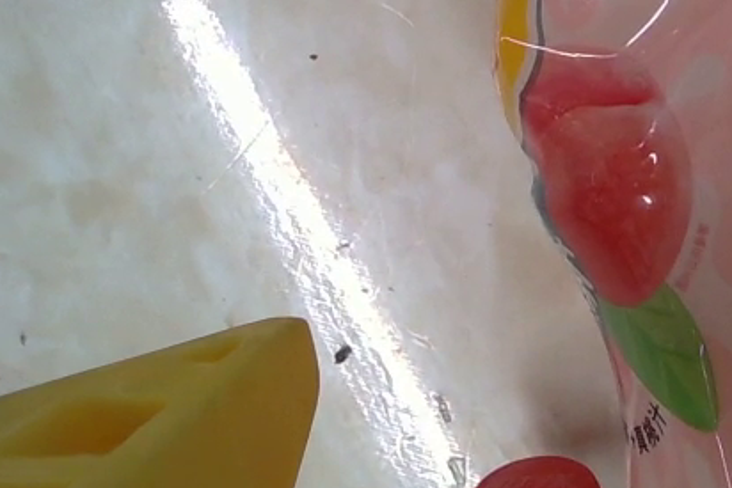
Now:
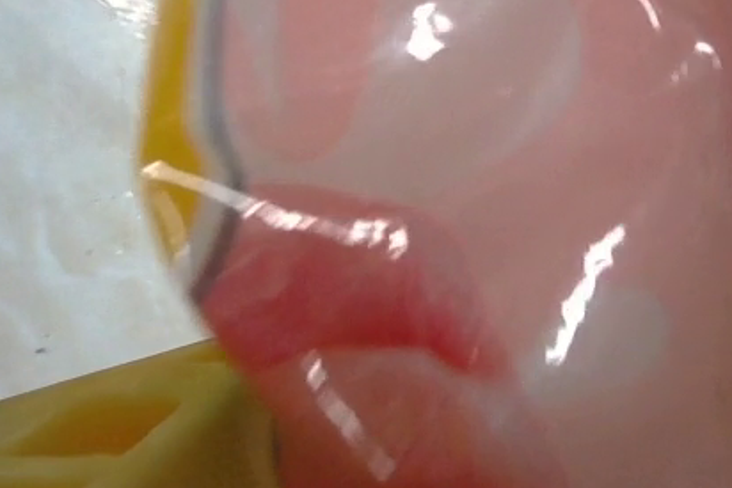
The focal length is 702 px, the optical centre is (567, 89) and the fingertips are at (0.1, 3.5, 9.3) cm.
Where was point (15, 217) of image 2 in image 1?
[342, 153]
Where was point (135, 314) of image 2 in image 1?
[406, 220]
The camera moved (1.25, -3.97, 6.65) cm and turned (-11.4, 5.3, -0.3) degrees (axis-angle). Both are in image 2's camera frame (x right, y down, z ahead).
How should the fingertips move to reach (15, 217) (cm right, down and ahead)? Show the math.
Same point in image 1: (342, 153)
Lens distortion: small
Without the rotation = (342, 153) rotated by (11.4, -5.3, 0.3) degrees = (267, 11)
Parallax in x = 267 − 15 = 252 px
Pixels from centre = 267 − 567 = -300 px
Depth = (focal length × move right − pixels from centre × move ahead) ÷ parallax = (702 × 1.25 − (-300) × 6.65) ÷ 252 = (877.5 − (-1995)) ÷ 252 = 2872.5 ÷ 252 = 11.4 cm
Right of the camera = (x − centre x) × depth ÷ focal length = (15 − 567) × 11.4 ÷ 702 = -9.0 cm
Down from the camera = (y − centre y) × depth ÷ focal length = (217 − 89) × 11.4 ÷ 702 = 2.1 cm
From the fingertips = (right, down, depth) − fingertips = (-9.0, 2.1, 11.4) − (0.1, 3.5, 9.3) = (-9.1, -1.4, 2.1) cm
Between the fingers? no
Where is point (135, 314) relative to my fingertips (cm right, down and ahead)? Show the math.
Same point in image 1: (406, 220)
Lens distortion: small
Without the rotation = (406, 220) rotated by (11.4, -5.3, 0.3) degrees = (339, 79)
Parallax in y = 79 − 314 = -235 px
Pixels from centre = 79 − 89 = -10 px
Depth = (focal length × move down − pixels from centre × move ahead) ÷ parallax = (702 × (-3.97) − (-10) × 6.65) ÷ (-235) = (-2786.94 − (-66.5)) ÷ (-235) = -2720.44 ÷ (-235) = 11.6 cm
Right of the camera = (x − centre x) × depth ÷ focal length = (135 − 567) × 11.6 ÷ 702 = -7.1 cm
Down from the camera = (y − centre y) × depth ÷ focal length = (314 − 89) × 11.6 ÷ 702 = 3.7 cm
From the fingertips = (right, down, depth) − fingertips = (-7.1, 3.7, 11.6) − (0.1, 3.5, 9.3) = (-7.2, 0.2, 2.3) cm
Between the fingers? no
